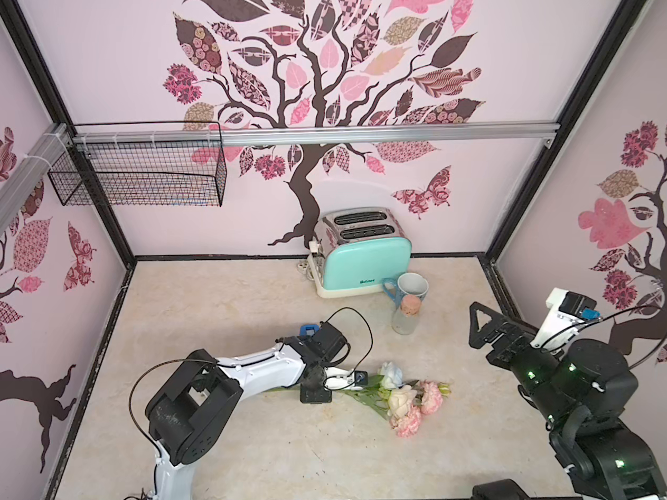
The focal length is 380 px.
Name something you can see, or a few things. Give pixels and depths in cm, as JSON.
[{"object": "black wire basket", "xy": [169, 173], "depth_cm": 80.6}, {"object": "mint green toaster", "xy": [353, 250], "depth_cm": 100.6}, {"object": "blue floral mug", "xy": [409, 282], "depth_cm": 104.8}, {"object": "glass jar pink lid", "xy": [403, 322], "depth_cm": 103.6}]
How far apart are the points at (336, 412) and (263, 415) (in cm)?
17.5
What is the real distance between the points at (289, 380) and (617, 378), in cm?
43.7
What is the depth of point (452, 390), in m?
0.947
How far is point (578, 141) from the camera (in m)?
0.921
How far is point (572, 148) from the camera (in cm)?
93.9
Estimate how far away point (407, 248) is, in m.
1.044
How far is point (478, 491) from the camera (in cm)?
68.5
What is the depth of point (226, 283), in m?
1.173
